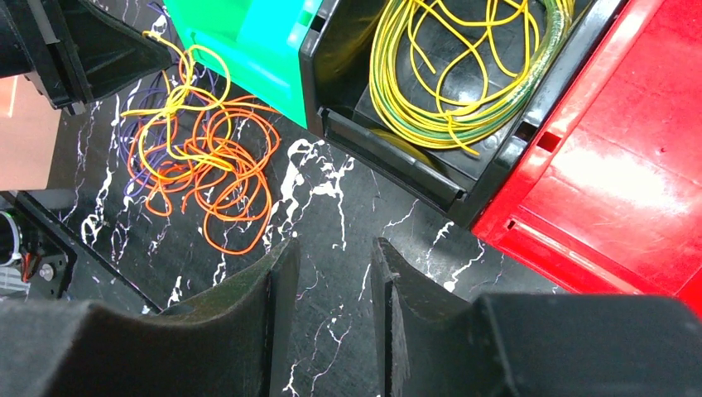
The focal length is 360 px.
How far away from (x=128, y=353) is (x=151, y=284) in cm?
35.8

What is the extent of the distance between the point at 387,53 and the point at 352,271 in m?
0.153

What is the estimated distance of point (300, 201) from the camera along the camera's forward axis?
280 millimetres

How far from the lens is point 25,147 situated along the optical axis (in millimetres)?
369

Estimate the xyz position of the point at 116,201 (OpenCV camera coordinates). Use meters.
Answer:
(-0.239, -0.001, 0.362)

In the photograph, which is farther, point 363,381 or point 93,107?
point 93,107

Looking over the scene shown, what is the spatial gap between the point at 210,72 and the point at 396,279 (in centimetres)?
28.2

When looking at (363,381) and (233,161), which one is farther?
(233,161)

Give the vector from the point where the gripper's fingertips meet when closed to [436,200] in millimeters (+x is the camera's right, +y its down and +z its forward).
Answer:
(57, -19, 59)

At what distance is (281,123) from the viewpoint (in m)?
0.283

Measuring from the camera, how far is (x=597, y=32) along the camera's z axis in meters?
0.137

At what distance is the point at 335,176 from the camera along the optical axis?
0.268 metres

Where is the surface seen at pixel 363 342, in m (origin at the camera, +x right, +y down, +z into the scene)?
(0.009, 0.105, 0.268)

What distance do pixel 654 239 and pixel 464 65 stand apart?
0.146m

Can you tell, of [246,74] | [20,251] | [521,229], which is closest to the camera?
[521,229]

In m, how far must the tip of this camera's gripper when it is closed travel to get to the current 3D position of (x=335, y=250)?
0.124

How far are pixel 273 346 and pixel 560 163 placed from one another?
192 mm

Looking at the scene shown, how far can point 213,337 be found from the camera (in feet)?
0.191

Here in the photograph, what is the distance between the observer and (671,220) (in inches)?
7.57

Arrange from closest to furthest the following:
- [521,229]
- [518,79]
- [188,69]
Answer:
[521,229]
[518,79]
[188,69]

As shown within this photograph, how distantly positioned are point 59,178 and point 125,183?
0.355ft

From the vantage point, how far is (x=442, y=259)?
0.796 feet

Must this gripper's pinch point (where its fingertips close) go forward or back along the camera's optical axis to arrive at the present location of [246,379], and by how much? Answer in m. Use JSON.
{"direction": "back", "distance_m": 0.073}

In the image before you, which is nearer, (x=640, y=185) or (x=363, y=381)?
(x=640, y=185)

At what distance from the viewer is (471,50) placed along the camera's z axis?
218 mm

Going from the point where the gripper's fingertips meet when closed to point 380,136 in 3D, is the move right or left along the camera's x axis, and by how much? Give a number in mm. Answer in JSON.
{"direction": "right", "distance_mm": 25}

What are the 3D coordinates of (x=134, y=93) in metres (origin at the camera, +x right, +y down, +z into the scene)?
(-0.208, -0.105, 0.340)
